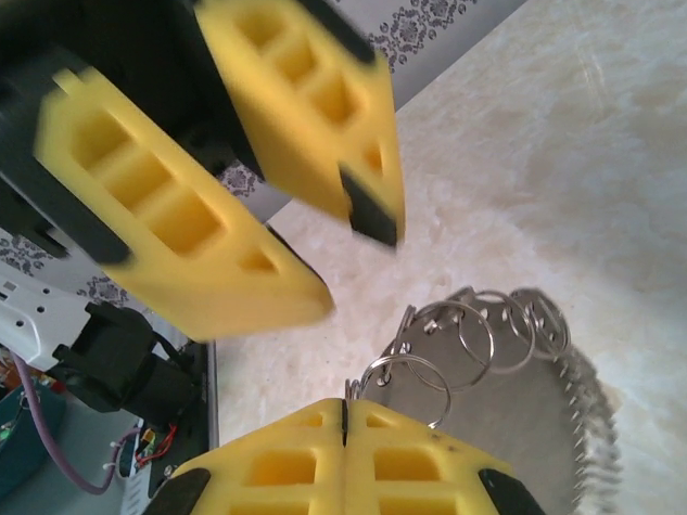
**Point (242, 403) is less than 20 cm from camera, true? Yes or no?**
no

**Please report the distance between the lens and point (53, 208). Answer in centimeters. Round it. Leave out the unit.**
8

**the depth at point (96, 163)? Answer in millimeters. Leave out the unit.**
83

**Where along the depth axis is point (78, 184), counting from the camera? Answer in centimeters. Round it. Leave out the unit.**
8

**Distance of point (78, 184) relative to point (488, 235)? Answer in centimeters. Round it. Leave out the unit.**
34

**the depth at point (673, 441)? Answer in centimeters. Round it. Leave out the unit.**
20

